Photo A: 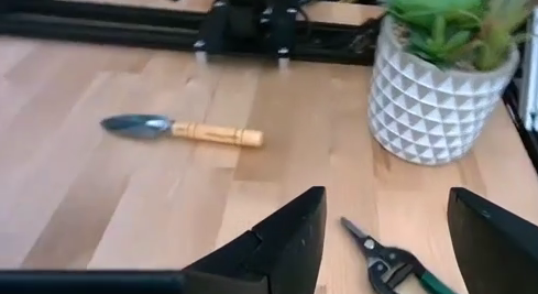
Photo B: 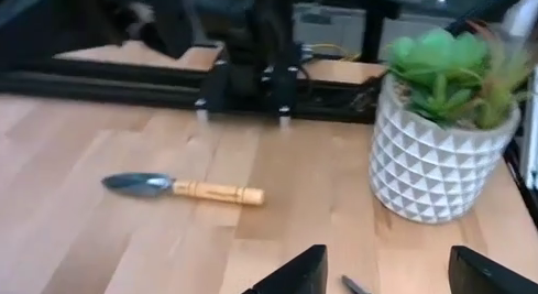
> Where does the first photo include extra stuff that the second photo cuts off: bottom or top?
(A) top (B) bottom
B
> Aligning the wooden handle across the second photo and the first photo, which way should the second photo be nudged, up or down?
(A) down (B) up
B
